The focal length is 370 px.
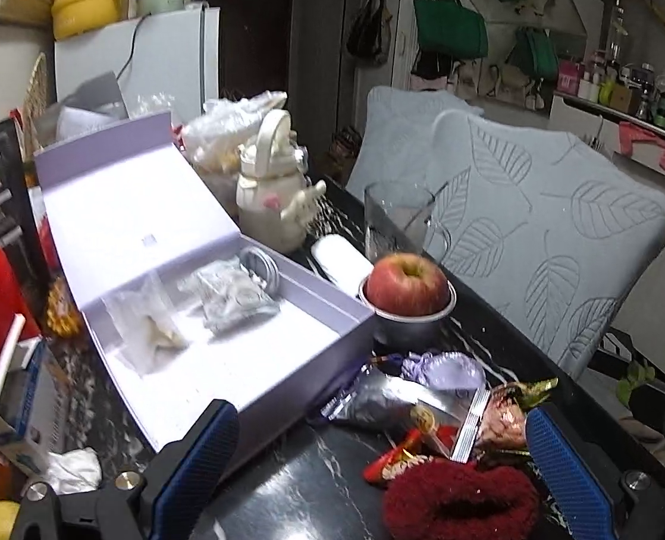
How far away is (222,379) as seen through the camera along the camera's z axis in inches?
12.89

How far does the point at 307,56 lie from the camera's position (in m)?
3.259

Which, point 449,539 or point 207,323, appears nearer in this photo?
point 449,539

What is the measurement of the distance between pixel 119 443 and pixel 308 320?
0.240 meters

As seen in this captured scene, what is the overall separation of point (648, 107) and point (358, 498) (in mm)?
1774

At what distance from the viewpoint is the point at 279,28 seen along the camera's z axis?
3.231 m

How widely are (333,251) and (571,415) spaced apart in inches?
13.51

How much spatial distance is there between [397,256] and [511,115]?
2.242 meters

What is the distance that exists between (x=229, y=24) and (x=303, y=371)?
3.948 m

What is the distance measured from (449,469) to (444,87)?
2062mm

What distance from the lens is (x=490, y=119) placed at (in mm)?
2161

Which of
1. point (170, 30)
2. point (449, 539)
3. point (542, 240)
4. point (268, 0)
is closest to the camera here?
point (449, 539)

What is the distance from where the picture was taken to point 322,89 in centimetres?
320.1

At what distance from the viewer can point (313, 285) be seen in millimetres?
383

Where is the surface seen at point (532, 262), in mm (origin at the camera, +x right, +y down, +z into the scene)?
(296, -15, 486)

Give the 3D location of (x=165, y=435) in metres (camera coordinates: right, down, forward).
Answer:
(-0.149, 0.138, 0.269)

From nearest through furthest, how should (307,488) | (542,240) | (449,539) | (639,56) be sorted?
(449,539) < (307,488) < (542,240) < (639,56)

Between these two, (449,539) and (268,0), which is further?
(268,0)

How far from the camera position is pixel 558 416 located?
8.8 cm

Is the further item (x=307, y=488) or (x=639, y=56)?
(x=639, y=56)

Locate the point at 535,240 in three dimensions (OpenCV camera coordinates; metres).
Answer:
(0.300, -0.049, 0.486)

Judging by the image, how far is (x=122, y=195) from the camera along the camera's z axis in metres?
0.427

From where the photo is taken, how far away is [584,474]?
62mm
